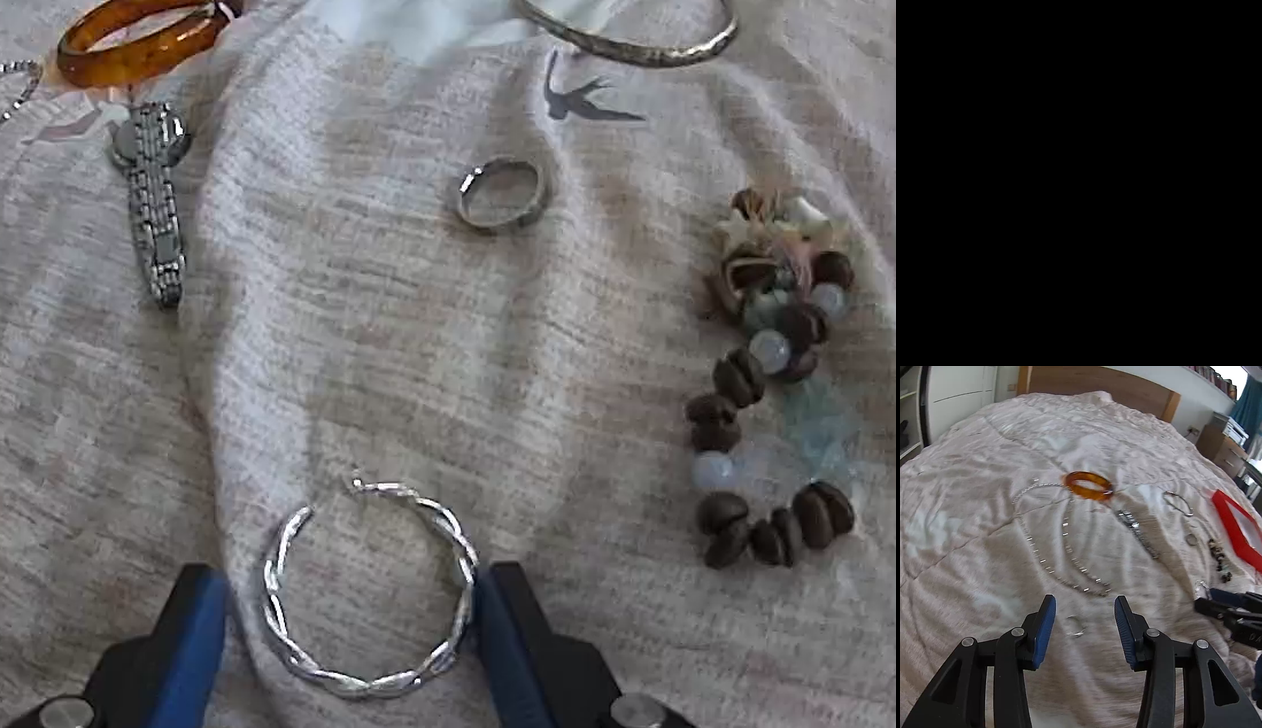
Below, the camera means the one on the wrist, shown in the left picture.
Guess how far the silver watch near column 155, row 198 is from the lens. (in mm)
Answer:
174 millimeters from the camera.
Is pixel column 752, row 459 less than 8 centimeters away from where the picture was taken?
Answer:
no
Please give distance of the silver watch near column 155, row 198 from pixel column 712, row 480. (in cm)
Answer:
Approximately 15.1 centimeters.
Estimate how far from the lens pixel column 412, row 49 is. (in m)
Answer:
Roughly 0.189 meters.
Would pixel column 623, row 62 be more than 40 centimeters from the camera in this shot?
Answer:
no
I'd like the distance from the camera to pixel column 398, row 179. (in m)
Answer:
Its depth is about 0.160 meters.
